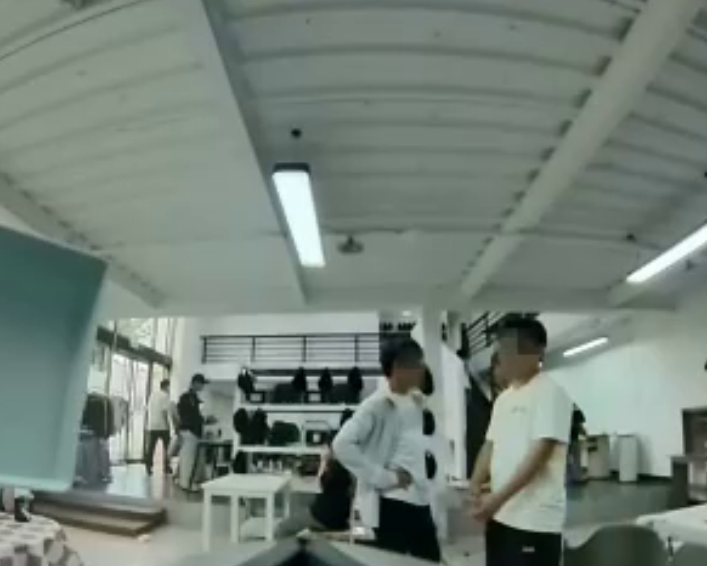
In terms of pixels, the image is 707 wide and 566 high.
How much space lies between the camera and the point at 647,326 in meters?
5.282

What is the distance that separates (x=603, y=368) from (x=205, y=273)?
6.774 metres

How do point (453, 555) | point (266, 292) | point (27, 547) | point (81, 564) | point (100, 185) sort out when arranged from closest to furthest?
point (27, 547), point (81, 564), point (100, 185), point (453, 555), point (266, 292)

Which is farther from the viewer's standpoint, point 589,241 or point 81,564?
point 589,241

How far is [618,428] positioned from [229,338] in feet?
23.073

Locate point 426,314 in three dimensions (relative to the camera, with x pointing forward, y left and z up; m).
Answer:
(4.756, -0.951, -0.396)

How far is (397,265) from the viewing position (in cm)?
421.7

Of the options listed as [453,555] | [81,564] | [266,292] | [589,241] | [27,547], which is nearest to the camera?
[27,547]

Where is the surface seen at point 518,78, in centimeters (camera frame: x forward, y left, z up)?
(196.2, -93.6, 117.4)

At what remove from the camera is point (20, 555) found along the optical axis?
2.717 feet

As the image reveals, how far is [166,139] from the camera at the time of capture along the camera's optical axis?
2.230 m

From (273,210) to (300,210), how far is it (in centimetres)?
44.7

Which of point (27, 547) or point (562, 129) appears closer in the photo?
point (27, 547)

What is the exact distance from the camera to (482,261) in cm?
399.9

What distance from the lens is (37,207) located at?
259.3 cm

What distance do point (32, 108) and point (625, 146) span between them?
390.1 centimetres

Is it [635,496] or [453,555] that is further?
[635,496]

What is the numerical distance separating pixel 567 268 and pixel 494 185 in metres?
2.077

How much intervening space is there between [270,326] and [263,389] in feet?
8.374

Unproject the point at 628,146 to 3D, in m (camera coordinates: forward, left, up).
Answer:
(2.345, -1.949, 1.032)

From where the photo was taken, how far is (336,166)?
2.656 meters

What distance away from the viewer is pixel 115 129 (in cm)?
207.1

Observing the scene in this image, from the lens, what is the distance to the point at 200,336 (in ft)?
19.958
